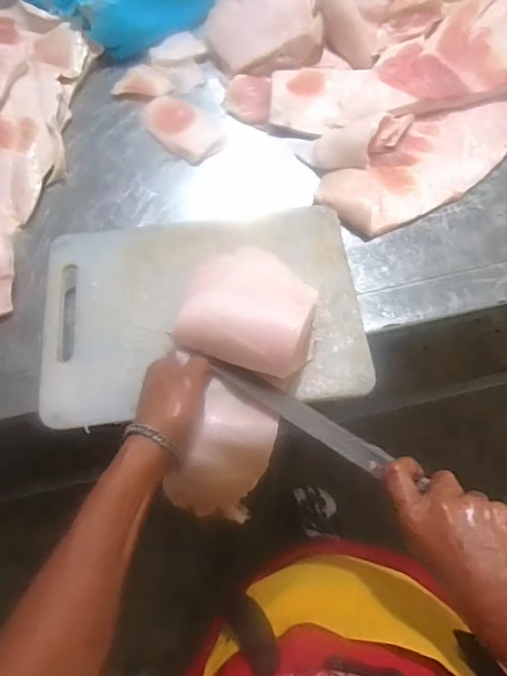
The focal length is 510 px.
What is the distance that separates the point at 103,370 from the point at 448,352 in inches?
47.05

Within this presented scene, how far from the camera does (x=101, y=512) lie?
0.382 meters

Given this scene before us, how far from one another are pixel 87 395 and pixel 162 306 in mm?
125

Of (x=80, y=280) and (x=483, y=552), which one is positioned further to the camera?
(x=80, y=280)

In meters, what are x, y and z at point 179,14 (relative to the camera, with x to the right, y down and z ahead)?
(-0.106, -0.450, 0.704)

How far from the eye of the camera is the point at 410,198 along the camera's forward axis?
0.610 metres

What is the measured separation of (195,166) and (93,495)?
0.427 meters

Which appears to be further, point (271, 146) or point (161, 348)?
point (271, 146)

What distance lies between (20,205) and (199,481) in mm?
402

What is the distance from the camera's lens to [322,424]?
0.477 metres

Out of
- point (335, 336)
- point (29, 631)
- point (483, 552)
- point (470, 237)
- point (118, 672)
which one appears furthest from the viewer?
point (118, 672)

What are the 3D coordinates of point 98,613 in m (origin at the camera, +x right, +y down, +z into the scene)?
(-0.113, 0.200, 0.358)

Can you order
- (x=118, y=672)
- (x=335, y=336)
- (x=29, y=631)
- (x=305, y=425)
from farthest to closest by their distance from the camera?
(x=118, y=672) > (x=335, y=336) > (x=305, y=425) > (x=29, y=631)

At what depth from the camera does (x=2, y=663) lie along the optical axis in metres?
0.318

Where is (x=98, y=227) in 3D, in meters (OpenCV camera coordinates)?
(-0.191, -0.134, 0.606)

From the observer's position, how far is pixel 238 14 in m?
0.645

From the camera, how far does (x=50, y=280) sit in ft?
1.863

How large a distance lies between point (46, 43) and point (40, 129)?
14.1 cm

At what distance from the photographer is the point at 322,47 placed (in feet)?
2.177

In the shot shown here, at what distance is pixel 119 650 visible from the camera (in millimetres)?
1163

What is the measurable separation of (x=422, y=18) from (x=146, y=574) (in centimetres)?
123.4

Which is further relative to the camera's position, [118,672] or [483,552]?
[118,672]

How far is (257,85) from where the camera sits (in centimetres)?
66.3
